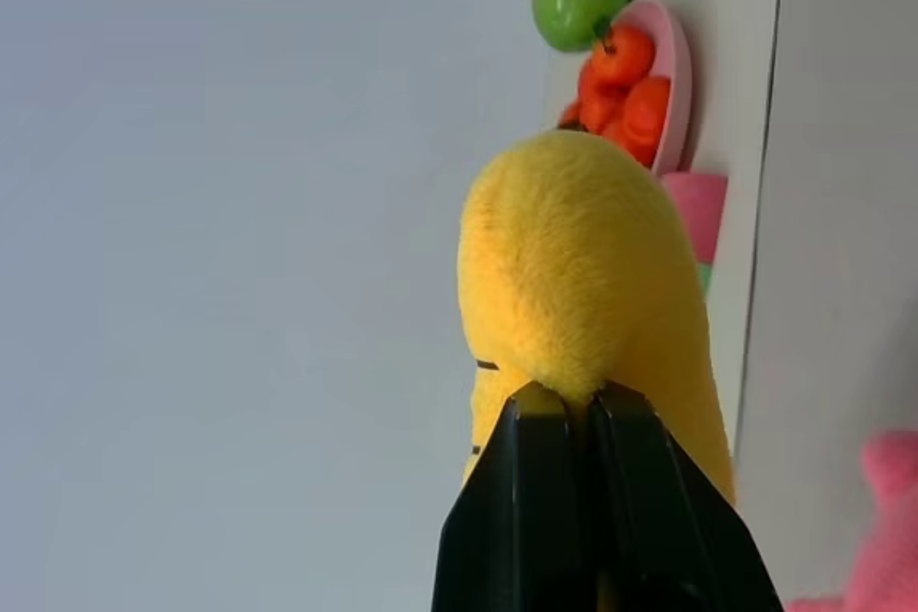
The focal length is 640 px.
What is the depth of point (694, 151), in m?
0.385
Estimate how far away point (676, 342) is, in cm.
10.2
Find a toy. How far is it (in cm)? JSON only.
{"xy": [582, 298], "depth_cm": 9.0}
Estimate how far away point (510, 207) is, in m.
0.095
